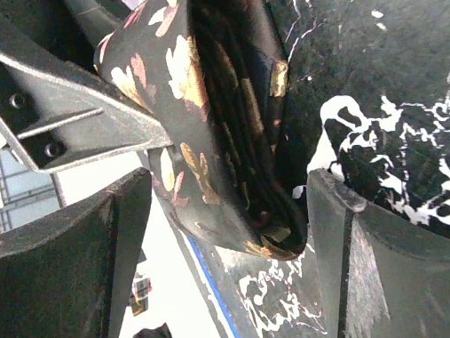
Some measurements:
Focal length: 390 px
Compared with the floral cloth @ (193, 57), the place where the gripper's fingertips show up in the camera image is lower.
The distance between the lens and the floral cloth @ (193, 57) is 5.1in.
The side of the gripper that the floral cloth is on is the left.
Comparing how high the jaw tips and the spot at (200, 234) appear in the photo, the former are higher.
